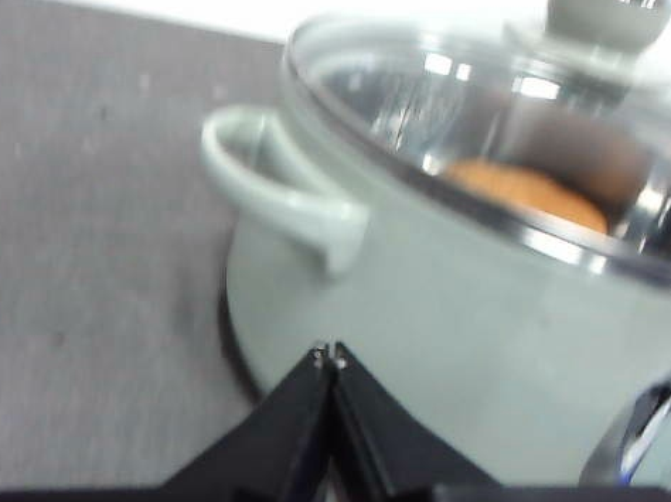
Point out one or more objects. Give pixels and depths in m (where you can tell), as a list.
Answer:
- side handle [275, 184]: 0.212 m
- brown-orange potato [524, 190]
- steamer [460, 320]: 0.186 m
- lid [504, 106]

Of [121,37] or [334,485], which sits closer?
[334,485]

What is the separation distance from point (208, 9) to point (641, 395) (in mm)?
665

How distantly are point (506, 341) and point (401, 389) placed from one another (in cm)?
3.9

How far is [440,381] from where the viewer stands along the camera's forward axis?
0.196m

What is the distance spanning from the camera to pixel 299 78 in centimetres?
22.5

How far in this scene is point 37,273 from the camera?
311mm

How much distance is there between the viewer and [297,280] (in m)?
0.217

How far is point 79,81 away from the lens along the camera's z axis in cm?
51.2

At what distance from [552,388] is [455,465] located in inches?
4.38

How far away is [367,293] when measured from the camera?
0.650 ft

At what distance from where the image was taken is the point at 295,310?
0.727 feet

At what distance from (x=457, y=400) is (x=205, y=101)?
412 mm

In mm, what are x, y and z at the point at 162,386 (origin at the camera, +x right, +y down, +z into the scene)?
(-73, 57, 272)

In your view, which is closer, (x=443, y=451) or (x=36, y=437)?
(x=443, y=451)

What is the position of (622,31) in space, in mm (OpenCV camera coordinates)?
(105, -80, 236)

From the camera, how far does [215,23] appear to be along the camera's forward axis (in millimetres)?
733

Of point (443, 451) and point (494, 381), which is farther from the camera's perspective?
point (494, 381)
